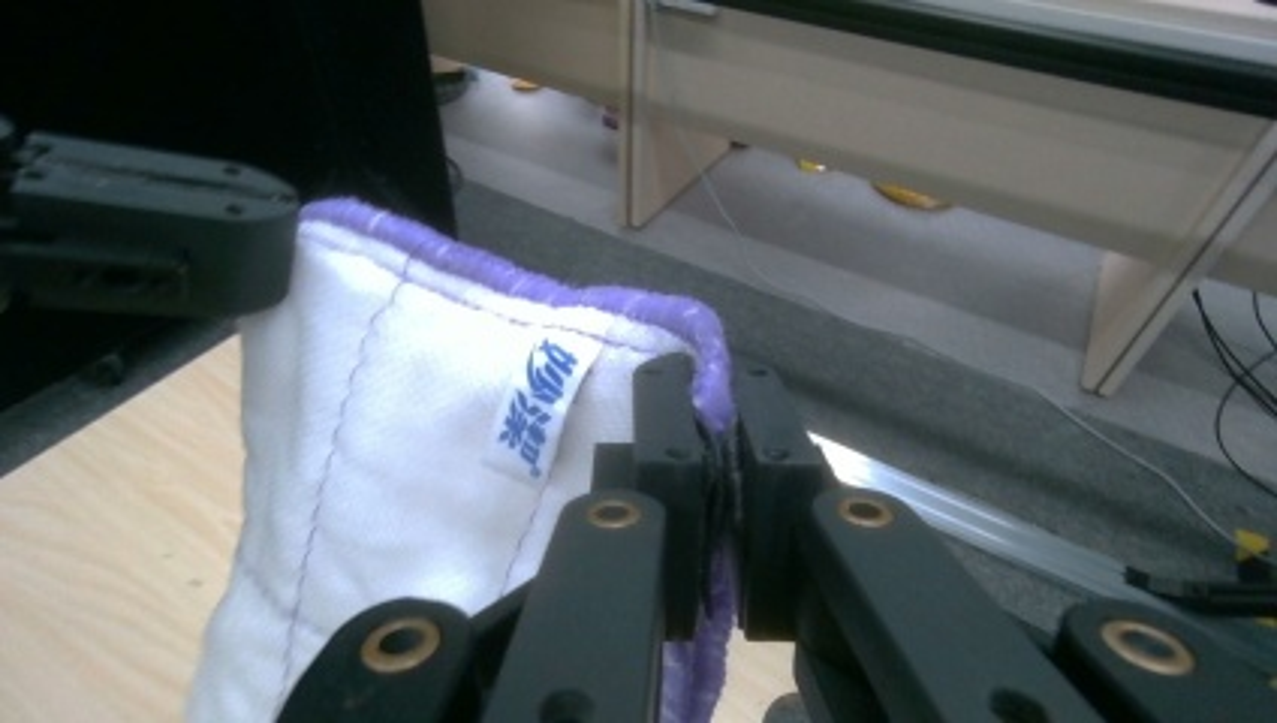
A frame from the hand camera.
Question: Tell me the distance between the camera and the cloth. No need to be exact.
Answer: approximately 129 mm

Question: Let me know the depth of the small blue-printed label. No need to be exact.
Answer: approximately 102 mm

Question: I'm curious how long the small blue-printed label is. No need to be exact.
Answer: approximately 25 mm

